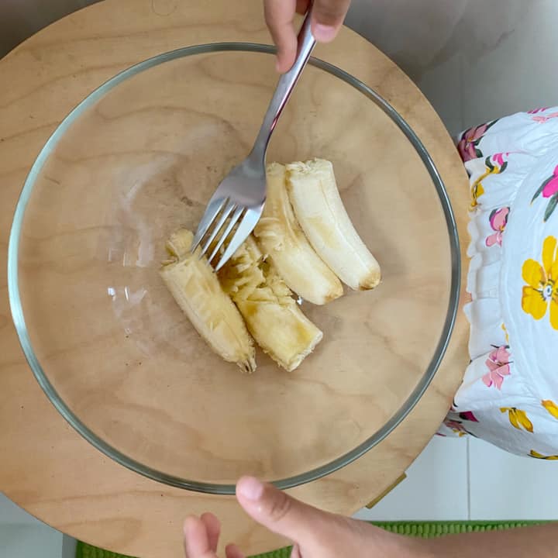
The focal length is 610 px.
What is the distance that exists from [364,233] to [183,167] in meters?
0.16

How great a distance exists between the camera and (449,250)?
47cm

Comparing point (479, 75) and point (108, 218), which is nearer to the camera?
point (108, 218)

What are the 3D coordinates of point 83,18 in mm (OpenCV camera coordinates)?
(-162, -216, 504)

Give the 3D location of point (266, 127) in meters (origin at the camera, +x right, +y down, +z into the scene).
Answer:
(-0.01, -0.11, 0.45)

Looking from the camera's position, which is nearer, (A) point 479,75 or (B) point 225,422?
(B) point 225,422

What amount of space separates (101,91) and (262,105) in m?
0.13

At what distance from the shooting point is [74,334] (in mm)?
451

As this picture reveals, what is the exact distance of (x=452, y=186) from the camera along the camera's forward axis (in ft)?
1.78

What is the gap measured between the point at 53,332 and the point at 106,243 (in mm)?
82

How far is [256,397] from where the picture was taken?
47cm

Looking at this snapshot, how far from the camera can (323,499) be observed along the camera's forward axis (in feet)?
1.64

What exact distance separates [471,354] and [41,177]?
375 millimetres

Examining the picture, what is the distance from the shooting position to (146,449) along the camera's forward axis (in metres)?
0.44

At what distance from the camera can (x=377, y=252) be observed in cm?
50

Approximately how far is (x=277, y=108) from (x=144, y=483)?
0.31 metres

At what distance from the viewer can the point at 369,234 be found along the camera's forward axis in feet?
1.64

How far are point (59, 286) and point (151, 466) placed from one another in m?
0.15

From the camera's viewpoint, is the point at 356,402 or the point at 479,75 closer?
the point at 356,402

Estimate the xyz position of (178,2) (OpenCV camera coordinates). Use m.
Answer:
(-0.08, -0.23, 0.51)

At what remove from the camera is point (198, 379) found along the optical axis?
1.55ft
